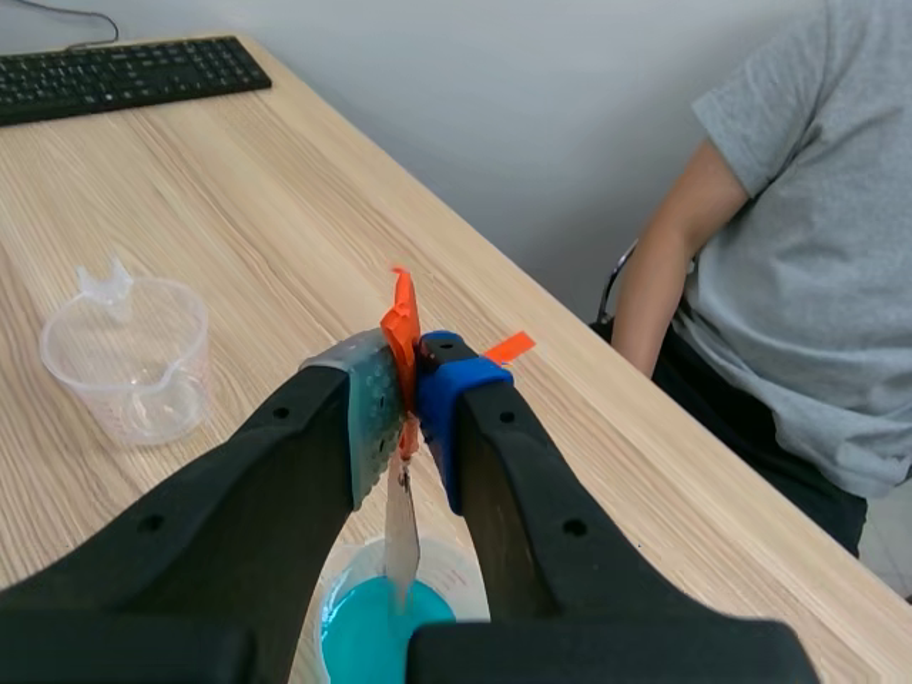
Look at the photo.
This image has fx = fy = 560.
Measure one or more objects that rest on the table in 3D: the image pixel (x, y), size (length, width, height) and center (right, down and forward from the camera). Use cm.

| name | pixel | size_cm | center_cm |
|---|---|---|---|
| clear plastic cup | [133, 351] | [9.7, 9.7, 9.0] | [-21.2, 1.7, 38.0] |

